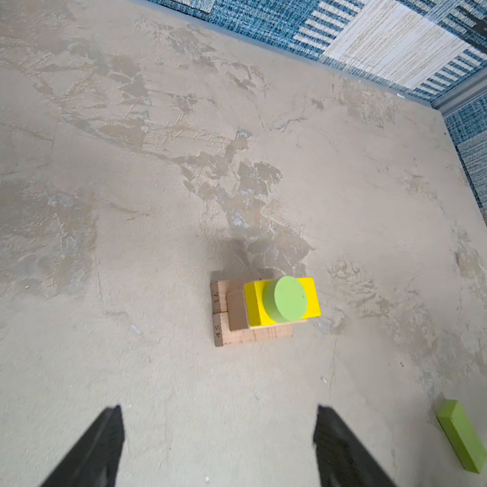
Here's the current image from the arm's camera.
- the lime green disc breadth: 3.3 centimetres.
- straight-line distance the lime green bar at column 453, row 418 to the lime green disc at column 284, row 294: 29.5 centimetres.
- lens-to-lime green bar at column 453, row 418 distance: 36.1 centimetres.
